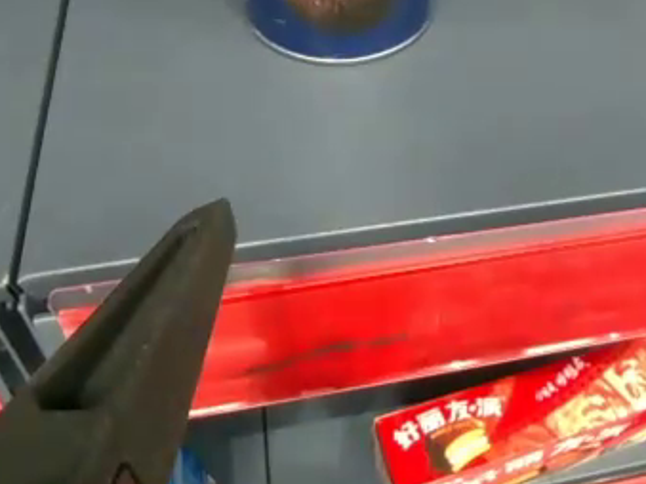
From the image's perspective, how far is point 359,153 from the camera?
19.1cm

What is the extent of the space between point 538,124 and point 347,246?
74mm

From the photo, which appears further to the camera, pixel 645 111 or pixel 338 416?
pixel 338 416

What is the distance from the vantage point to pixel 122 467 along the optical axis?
0.081 meters

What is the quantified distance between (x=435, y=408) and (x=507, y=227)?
315 mm

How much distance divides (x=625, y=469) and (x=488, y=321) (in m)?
0.445

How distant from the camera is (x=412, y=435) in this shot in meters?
0.447

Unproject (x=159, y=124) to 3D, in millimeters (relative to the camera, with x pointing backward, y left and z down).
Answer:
(-204, 49, -36)

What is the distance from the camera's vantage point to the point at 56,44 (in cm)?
23.0

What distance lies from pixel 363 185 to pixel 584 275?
70 mm

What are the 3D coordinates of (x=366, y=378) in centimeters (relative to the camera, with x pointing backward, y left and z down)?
(-18.8, -1.4, 4.1)

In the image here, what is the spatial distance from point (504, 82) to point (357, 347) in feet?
0.327

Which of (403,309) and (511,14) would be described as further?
(511,14)

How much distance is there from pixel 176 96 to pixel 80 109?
0.095ft

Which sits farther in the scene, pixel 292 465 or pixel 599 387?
pixel 292 465

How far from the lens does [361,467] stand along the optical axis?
1.785 ft

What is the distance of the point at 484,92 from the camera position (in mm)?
199

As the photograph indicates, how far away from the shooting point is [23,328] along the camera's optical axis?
7.15 inches

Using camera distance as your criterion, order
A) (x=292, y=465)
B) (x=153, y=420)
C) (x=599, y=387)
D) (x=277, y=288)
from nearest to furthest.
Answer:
1. (x=153, y=420)
2. (x=277, y=288)
3. (x=599, y=387)
4. (x=292, y=465)

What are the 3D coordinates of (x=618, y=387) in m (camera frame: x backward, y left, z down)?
(-0.443, -0.225, 0.112)

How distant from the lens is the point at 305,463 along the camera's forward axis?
0.552 metres

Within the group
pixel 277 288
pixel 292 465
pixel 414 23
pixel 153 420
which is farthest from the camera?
pixel 292 465

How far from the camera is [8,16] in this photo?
0.777 ft
